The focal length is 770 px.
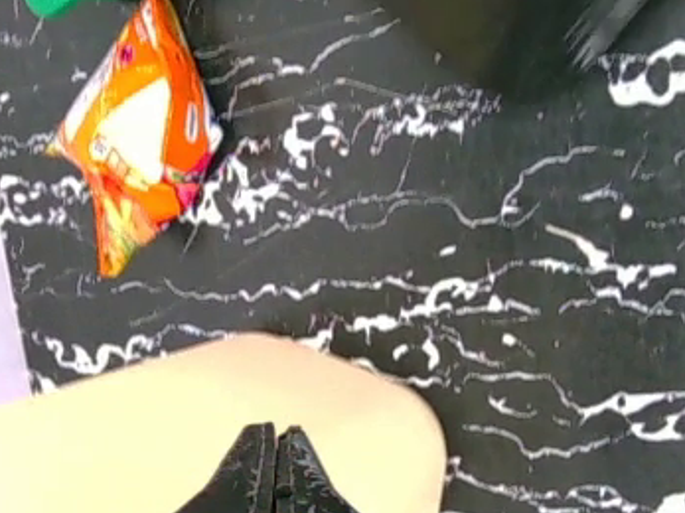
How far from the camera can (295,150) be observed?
1.582 feet

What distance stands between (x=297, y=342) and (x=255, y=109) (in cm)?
15.0

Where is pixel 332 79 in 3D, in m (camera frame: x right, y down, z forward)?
(-0.007, -0.101, 0.461)

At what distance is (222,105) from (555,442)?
29.1 cm

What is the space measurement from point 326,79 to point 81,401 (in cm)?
23.1

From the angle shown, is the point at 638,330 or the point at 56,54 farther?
the point at 56,54

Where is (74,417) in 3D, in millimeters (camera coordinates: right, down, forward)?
(-124, 74, 341)

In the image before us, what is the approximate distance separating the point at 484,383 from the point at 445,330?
38mm

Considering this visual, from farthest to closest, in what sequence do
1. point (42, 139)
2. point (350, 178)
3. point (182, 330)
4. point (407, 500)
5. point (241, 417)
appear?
point (42, 139) → point (182, 330) → point (350, 178) → point (407, 500) → point (241, 417)

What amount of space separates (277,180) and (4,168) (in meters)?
0.279

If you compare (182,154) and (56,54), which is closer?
(182,154)

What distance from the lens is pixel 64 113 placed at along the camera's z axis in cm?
58.4

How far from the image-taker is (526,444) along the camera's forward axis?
1.420 feet

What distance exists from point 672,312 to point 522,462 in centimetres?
11.8

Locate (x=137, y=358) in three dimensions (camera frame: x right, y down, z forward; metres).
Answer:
(-0.161, 0.079, 0.589)

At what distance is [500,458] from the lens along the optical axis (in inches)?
17.40

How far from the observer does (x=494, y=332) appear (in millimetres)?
433

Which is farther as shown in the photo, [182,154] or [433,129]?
[182,154]

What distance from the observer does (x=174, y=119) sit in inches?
18.35

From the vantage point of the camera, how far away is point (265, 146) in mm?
493

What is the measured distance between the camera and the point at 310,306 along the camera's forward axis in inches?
19.47

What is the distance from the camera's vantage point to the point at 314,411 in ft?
1.301

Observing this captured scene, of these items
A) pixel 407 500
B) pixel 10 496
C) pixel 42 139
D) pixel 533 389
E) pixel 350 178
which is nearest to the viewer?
pixel 10 496
